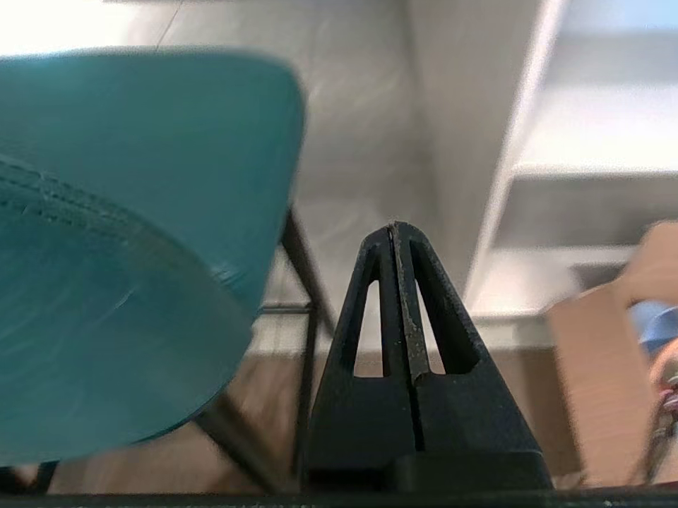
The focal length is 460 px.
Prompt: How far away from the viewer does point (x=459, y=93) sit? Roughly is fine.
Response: 33 inches

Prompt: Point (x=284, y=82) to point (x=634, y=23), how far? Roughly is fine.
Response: 26 inches

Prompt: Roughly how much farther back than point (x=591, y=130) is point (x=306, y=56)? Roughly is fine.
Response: 44 inches

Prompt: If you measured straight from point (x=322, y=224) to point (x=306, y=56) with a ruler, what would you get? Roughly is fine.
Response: 34 inches

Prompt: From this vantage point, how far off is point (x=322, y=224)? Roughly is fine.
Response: 46 inches

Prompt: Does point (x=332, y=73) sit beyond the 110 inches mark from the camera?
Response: No

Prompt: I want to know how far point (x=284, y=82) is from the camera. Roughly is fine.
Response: 18 inches

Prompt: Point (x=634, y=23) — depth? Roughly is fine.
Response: 29 inches

